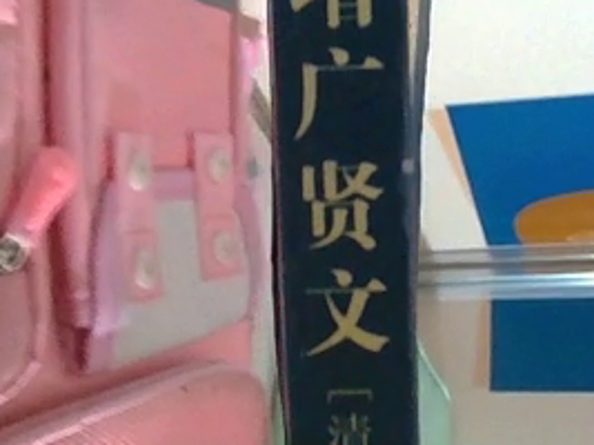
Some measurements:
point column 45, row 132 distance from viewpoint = 10.4 inches.
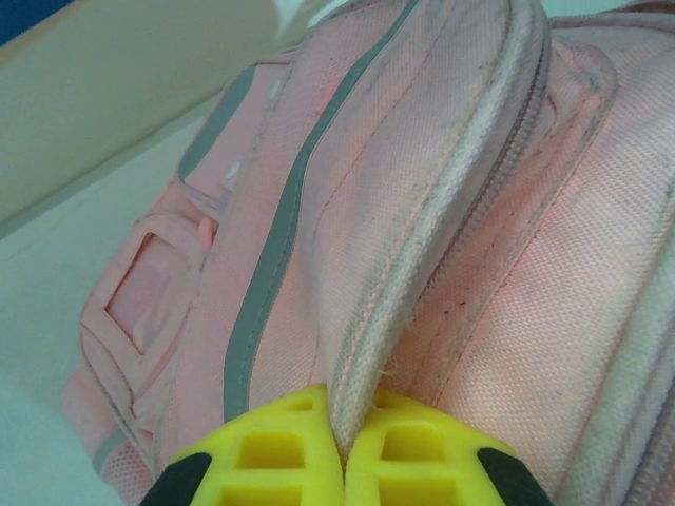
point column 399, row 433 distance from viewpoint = 2.8 inches.
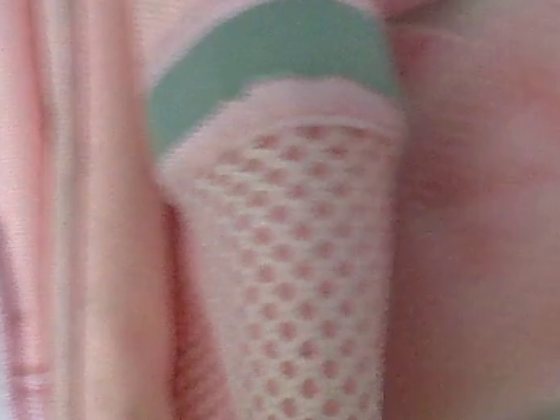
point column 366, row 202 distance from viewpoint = 3.0 inches.
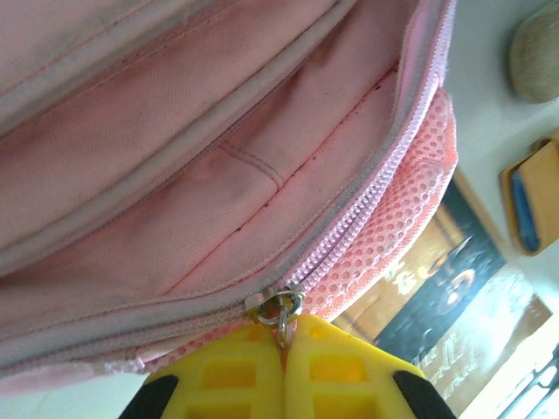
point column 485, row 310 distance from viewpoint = 9.8 inches.
